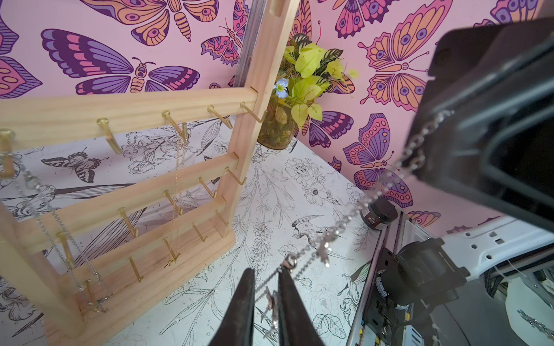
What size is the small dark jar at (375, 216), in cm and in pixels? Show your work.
True size ≈ 9.1 cm
Edge pixels: (366, 224), (393, 204)
Size in pixels = √((393 − 366)² + (224 − 204)²) = 34 px
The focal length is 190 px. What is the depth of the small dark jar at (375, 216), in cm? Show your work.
Depth = focal length × true size / size in pixels = 190 × 9.1 / 34 = 50.9 cm
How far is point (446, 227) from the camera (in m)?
0.566
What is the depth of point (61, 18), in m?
0.381
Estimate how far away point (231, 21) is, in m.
0.661
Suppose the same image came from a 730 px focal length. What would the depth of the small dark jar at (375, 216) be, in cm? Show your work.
Depth = focal length × true size / size in pixels = 730 × 9.1 / 34 = 195.4 cm
